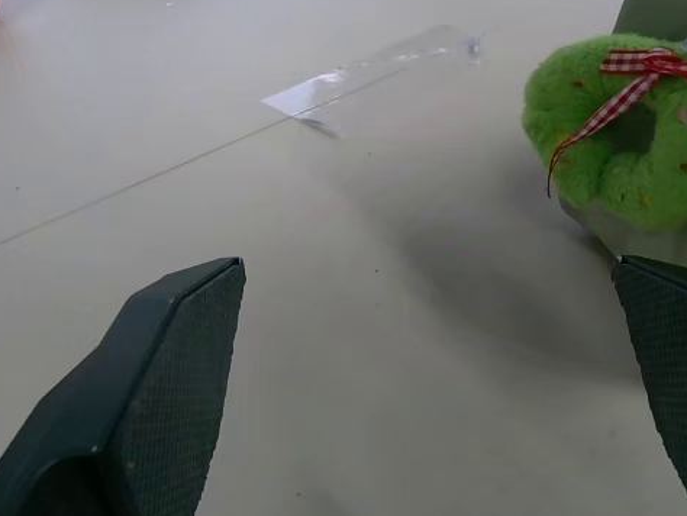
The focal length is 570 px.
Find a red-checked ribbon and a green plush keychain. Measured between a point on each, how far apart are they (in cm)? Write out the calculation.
Red-checked ribbon: at (657, 63), depth ≈ 16.3 cm
Green plush keychain: at (660, 189), depth ≈ 16.6 cm
Difference across the image ≈ 3.6 cm
Depth difference = 16.6 - 16.3 = 0.3 cm
Distance = √(difference across the image² + depth difference²) = √(3.6² + 0.3²) = 3.6 cm
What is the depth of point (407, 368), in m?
0.184
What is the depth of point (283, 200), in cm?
24.5
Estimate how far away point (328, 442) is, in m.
0.160
